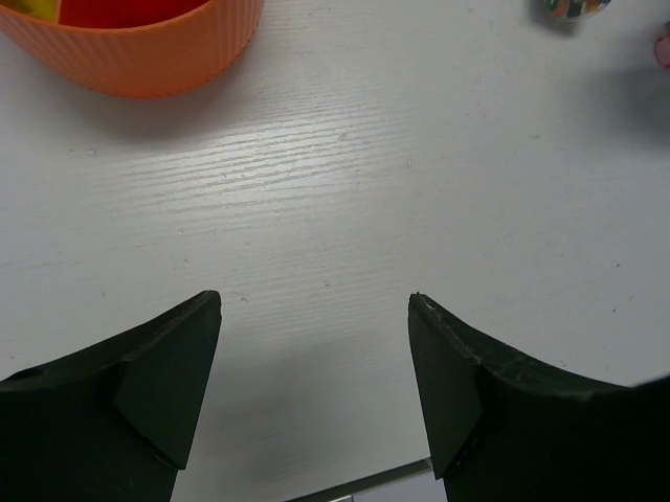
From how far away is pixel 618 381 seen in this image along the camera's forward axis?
1.041ft

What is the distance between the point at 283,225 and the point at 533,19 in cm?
24.1

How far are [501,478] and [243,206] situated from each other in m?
0.216

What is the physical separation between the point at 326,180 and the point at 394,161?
49mm

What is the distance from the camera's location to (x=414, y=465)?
282 millimetres

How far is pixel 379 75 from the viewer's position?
0.905 feet

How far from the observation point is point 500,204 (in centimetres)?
29.5

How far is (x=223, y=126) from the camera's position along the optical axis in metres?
0.255

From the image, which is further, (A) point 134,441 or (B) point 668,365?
(B) point 668,365

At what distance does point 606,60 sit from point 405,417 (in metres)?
0.310

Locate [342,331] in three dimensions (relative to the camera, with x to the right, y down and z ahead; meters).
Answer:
(0.010, 0.050, 0.271)

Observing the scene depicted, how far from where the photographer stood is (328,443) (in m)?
0.269

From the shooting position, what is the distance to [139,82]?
20.0cm

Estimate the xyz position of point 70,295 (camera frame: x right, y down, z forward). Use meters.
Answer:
(-0.150, 0.024, 0.238)

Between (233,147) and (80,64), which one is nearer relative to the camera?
(80,64)

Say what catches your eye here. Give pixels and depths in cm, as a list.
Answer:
- round red-orange organiser (136, 59): 17.7 cm

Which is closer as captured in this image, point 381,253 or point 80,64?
point 80,64

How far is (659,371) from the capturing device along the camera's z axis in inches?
12.81
